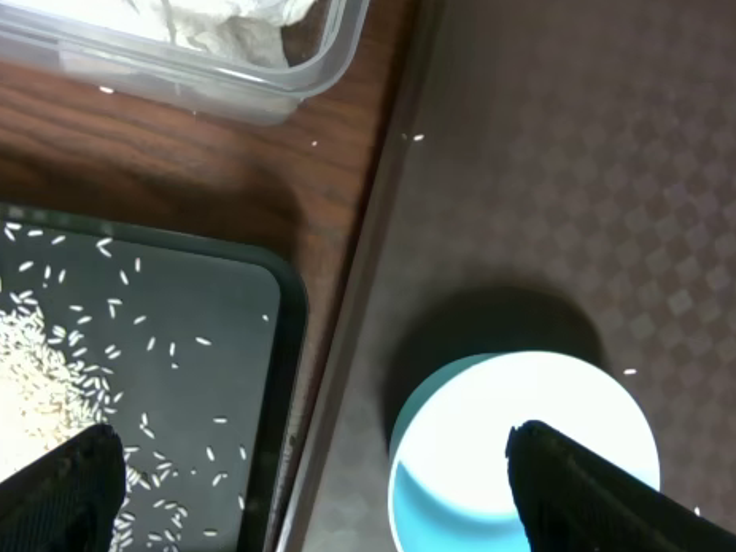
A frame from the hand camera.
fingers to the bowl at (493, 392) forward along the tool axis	0.14 m
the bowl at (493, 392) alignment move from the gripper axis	right: 0.09 m, then down: 0.10 m
